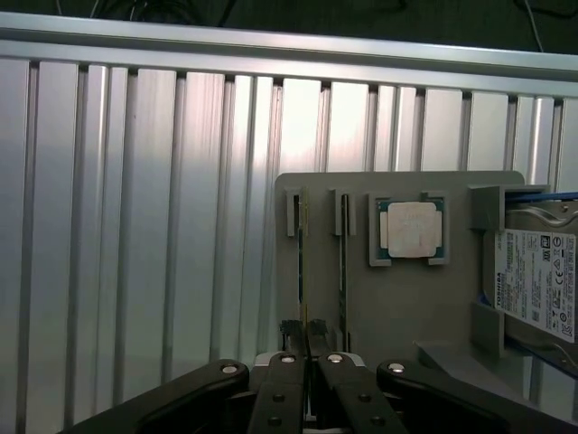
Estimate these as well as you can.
From the look of it, the silvery square processor chip at (412, 229) is 28 cm from the camera.
Between the grey plastic tray at (397, 307) and the white-labelled hard drive at (536, 285), the one that lies farther from the camera is the grey plastic tray.
The spot at pixel (60, 181) lies at roughly 29 cm from the camera.
Looking through the camera, the spot at pixel (263, 82) is about 30 cm away.
Given the spot at pixel (90, 106) and the spot at pixel (531, 222), the farther one from the lens is the spot at pixel (90, 106).
The depth of the spot at pixel (158, 275) is 30 cm.
From the viewpoint of this photo, the spot at pixel (318, 334) is 14 cm away.
From the look of it, the spot at pixel (337, 187) is 29 cm from the camera.
